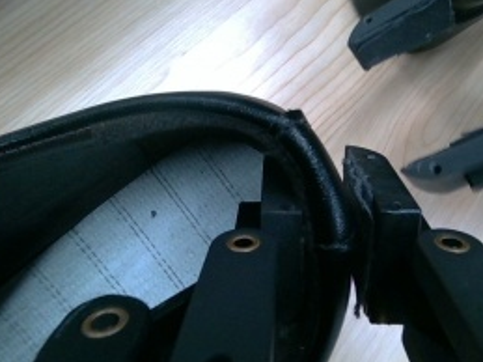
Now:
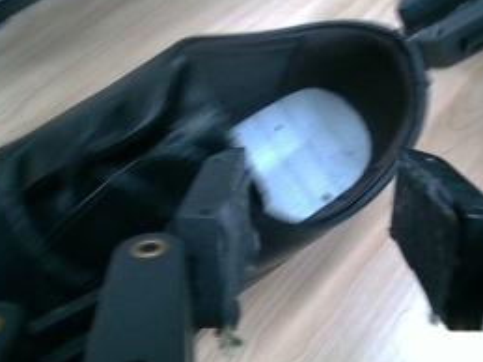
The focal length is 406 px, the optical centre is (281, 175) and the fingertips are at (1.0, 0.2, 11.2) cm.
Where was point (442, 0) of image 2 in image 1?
[402, 33]
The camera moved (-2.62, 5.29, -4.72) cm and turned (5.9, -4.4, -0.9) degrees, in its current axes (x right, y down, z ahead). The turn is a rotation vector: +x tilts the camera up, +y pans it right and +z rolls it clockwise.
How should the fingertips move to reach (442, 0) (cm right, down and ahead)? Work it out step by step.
Match in image 1: (402, 33)
Lens distortion: small
Without the rotation = (402, 33) rotated by (-5.9, 4.4, 0.9) degrees = (435, 78)
Disparity in y = 78 - 0 = 78 px
Pixels from centre = 78 - 175 = -97 px
Depth = (focal length * move down - pixels from centre * move ahead) / disparity = (406 * 5.29 - (-97) * (-4.72)) / 78 = (2147.74 - 457.84) / 78 = 1689.9 / 78 = 21.7 cm
Right of the camera = (x - centre x) * depth / focal length = (442 - 281) * 21.7 / 406 = 8.6 cm
Down from the camera = (y - centre y) * depth / focal length = (0 - 175) * 21.7 / 406 = -9.4 cm
Offset = (right, down, depth) - fingertips = (8.6, -9.4, 21.7) - (1.0, 0.2, 11.2) = (7.6, -9.6, 10.5) cm
Would the fingertips close on that exact spot? no
